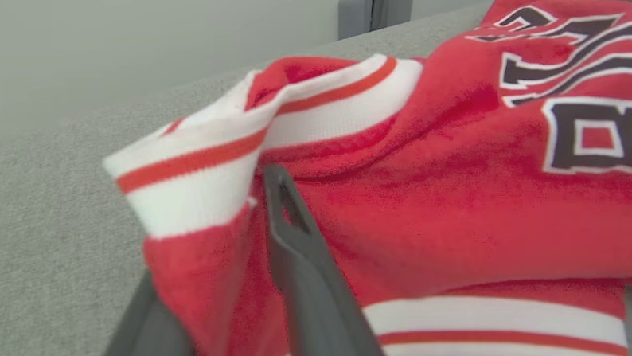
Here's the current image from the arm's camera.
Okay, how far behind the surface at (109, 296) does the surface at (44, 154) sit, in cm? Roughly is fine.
Roughly 7 cm
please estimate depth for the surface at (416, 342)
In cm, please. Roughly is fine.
Roughly 14 cm
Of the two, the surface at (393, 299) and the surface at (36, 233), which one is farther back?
The surface at (36, 233)
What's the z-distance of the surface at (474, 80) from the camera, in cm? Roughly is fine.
Roughly 14 cm
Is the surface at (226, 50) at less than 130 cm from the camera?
Yes
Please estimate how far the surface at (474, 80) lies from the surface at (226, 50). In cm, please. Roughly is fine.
Roughly 46 cm
